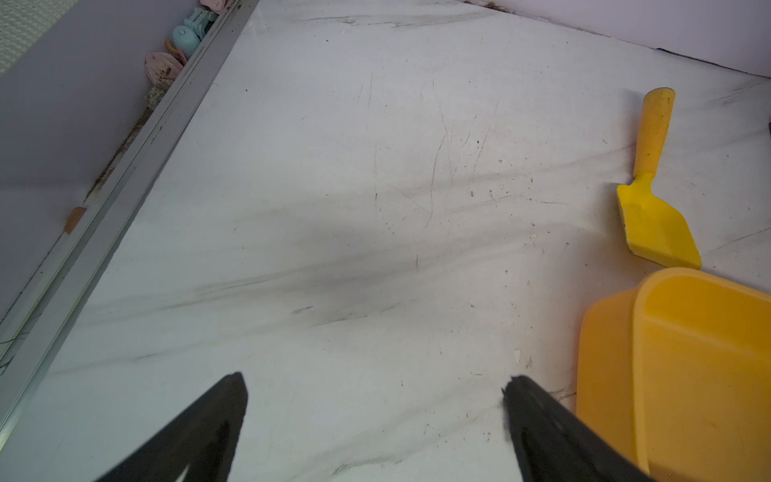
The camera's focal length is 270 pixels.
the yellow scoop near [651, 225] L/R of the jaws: Right
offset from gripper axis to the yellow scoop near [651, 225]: 269 millimetres right and 23 millimetres down
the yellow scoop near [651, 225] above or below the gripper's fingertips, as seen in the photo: Above
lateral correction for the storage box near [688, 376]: Right
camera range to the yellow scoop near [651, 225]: 268 millimetres
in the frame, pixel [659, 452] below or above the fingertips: Below
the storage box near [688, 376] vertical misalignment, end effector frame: 108 millimetres down
